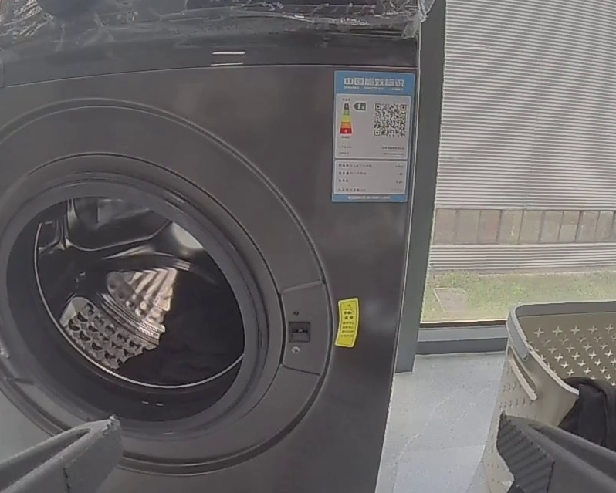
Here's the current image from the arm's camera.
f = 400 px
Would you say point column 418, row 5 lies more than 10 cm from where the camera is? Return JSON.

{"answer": true}

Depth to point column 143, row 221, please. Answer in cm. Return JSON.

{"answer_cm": 63.6}

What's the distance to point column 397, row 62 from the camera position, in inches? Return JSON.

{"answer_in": 11.8}

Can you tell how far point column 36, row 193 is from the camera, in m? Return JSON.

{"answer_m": 0.347}

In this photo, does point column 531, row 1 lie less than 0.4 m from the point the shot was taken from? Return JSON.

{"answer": false}

